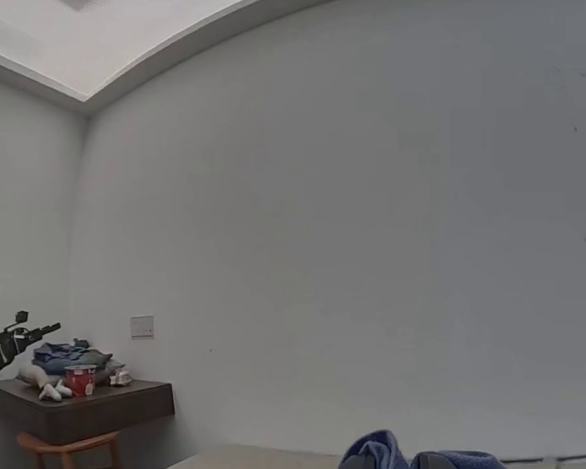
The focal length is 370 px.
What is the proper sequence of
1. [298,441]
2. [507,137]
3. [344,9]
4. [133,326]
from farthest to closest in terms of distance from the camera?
[133,326] > [344,9] > [298,441] > [507,137]

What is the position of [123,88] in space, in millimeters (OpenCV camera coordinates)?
(-1076, -902, 2110)

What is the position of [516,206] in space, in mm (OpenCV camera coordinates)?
(650, -103, 963)

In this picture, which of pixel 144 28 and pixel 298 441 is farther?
pixel 144 28

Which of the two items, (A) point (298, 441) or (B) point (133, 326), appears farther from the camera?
(B) point (133, 326)

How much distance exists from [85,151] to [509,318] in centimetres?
257.6

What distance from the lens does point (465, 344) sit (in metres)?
0.96

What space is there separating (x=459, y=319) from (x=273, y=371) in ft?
2.20

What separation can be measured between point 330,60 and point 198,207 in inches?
31.59

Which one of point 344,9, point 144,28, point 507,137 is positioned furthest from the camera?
point 144,28

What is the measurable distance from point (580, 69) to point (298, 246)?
3.827 feet

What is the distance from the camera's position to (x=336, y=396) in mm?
1126

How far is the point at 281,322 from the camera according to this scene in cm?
127.9

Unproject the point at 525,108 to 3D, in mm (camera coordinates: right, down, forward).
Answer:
(711, -443, 1006)

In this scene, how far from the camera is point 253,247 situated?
4.597ft

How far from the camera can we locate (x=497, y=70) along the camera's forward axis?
1.08 meters

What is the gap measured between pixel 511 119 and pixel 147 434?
78.74 inches

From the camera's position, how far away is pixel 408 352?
1039mm

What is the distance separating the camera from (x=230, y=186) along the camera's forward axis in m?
1.52

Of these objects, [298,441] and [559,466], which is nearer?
[559,466]

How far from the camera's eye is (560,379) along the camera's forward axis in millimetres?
793

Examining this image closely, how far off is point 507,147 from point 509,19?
1.836 ft

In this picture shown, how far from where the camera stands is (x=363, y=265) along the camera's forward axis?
3.838 ft
